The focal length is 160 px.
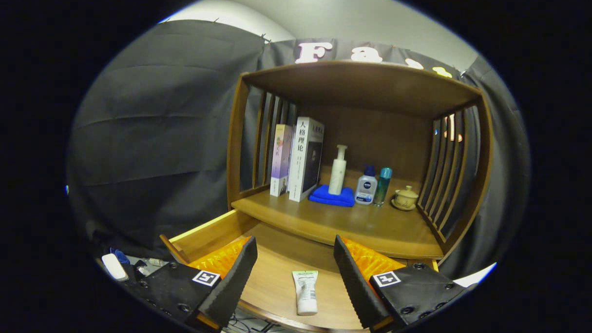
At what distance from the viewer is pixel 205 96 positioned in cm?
77.2

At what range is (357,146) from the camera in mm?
548

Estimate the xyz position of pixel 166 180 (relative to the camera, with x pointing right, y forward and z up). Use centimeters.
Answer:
(-71.0, 66.1, -7.3)

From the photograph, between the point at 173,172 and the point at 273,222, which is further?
the point at 173,172

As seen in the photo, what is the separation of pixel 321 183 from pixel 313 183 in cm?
10.4

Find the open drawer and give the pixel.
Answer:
[276, 277]

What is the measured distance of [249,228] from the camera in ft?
1.389

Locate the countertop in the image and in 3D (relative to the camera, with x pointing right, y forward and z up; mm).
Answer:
[345,223], at (113, 333, -149)

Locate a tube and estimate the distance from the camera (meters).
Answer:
[305,291], 0.205 meters

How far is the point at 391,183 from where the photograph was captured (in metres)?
0.498

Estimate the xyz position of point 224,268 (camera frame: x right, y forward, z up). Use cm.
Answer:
(-5.0, 7.9, -7.8)

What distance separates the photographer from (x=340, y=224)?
0.332m

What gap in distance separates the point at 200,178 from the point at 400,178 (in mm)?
1004

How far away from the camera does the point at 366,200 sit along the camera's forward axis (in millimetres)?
447

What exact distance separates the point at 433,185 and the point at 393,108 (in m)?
0.309

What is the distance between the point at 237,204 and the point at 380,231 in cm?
36.2

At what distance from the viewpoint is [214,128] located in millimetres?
874

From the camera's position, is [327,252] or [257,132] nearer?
[327,252]

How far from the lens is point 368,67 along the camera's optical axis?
0.232 m

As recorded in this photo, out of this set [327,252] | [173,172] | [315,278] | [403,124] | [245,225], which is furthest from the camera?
[173,172]
